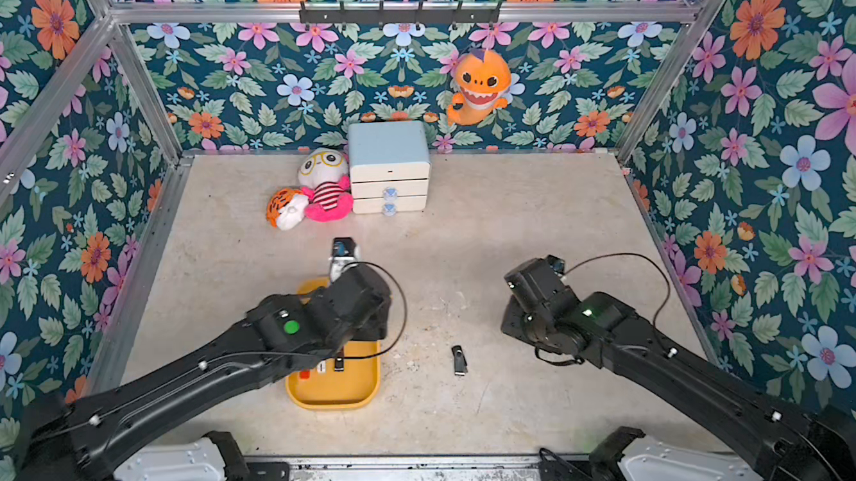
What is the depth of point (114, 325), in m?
0.984
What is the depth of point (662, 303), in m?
0.597
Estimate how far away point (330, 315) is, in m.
0.553
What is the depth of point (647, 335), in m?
0.541
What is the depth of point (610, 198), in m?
1.142
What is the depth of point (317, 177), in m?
1.089
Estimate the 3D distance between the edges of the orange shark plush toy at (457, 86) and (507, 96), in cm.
10.9
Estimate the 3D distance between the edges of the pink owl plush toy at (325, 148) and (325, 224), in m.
0.185
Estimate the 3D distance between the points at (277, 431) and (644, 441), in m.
0.568
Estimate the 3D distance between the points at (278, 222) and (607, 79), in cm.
83.5
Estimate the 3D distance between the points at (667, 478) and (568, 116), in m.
0.828
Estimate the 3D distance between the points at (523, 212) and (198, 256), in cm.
75.1
